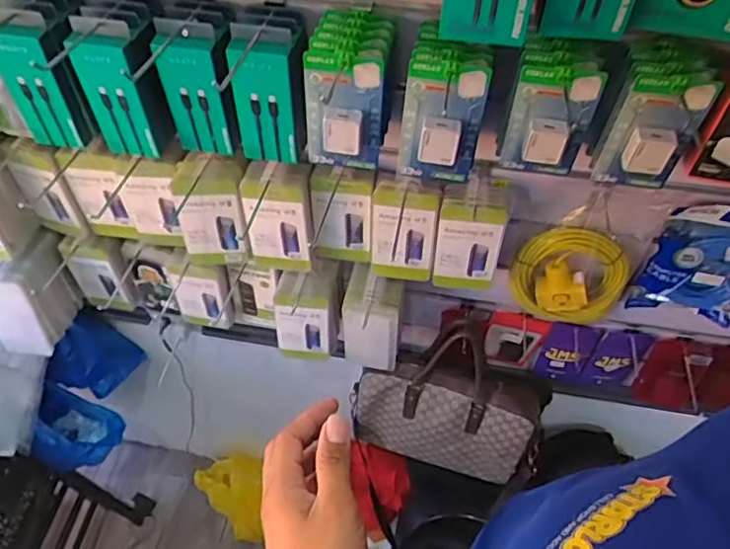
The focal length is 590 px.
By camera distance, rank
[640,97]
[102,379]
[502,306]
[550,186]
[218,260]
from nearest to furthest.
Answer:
[640,97]
[550,186]
[218,260]
[502,306]
[102,379]

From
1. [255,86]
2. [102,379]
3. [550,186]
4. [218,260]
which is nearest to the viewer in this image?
[255,86]

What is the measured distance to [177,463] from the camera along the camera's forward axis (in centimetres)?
189.9

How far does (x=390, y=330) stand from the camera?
0.948 m

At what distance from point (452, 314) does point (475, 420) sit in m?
0.216

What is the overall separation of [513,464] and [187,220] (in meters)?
0.766

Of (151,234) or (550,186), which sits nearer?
(550,186)

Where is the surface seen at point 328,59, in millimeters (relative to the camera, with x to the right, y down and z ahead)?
(-38, -220, 604)

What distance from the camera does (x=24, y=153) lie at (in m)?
0.841

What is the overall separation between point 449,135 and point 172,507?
1.612 meters

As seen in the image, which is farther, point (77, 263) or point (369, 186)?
point (77, 263)

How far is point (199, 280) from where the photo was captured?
997 mm

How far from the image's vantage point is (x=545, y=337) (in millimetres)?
1038

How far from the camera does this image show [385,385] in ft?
3.674

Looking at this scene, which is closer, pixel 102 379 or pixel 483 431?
pixel 483 431

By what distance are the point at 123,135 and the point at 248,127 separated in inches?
6.23

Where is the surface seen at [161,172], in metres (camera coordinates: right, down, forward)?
(-0.291, -0.146, 0.843)

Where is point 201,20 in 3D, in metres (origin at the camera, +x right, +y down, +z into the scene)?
(-0.183, -0.285, 0.662)

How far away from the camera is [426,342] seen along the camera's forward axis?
1163 mm

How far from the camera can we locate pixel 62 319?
1056 millimetres

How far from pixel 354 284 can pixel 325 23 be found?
0.419 meters

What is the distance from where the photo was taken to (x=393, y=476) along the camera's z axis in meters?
1.446

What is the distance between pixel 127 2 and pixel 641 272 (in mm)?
770
